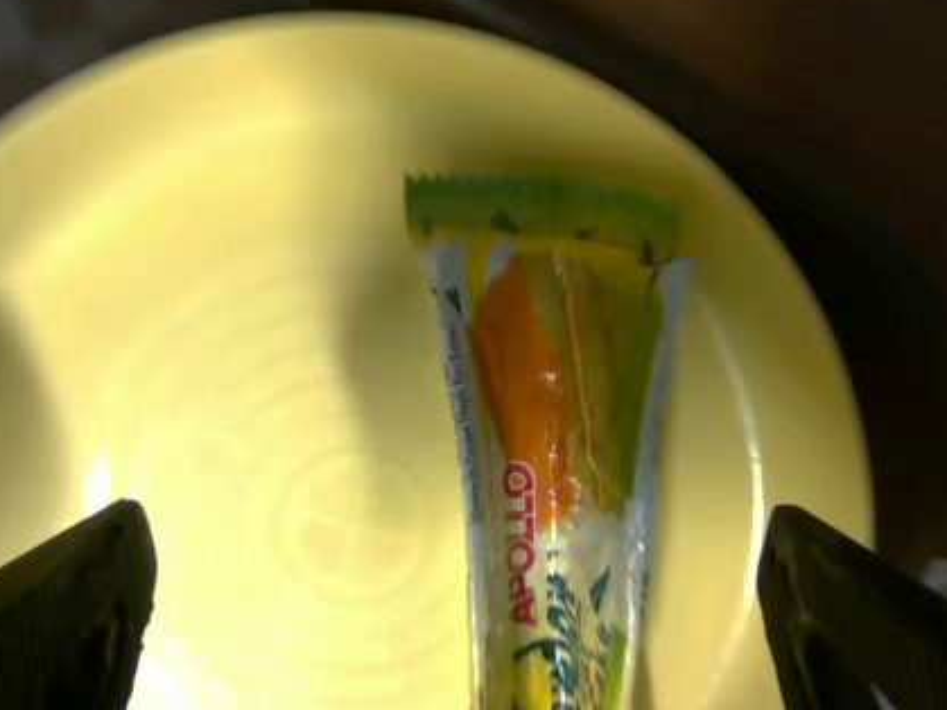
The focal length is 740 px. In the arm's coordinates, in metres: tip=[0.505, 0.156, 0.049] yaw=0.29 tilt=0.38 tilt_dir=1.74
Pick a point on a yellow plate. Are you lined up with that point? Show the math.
Yellow plate: pixel (134, 326)
Where the gripper would land: (435, 461)
Gap right in the picture ≈ -0.059 m
Gap up in the picture ≈ 0.026 m
Picture right, in the arm's axes = (cos(yaw), sin(yaw)) = (cos(0.29), sin(0.29)) = (0.958, 0.286)
Picture up, in the arm's axes = (-sin(yaw), cos(yaw)) = (-0.286, 0.958)
Move = gap right × picture right + gap up × picture up = -0.059 × (0.958, 0.286) + 0.026 × (-0.286, 0.958) = (-0.064, 0.008) m
Target = tip + move = (0.505, 0.156) + (-0.064, 0.008) = (0.441, 0.164) m
Length of the move = √((-0.064)² + 0.008²) = 0.064 m
Lined up (within 0.02 m)? 0.064 ≥ 0.02, so no
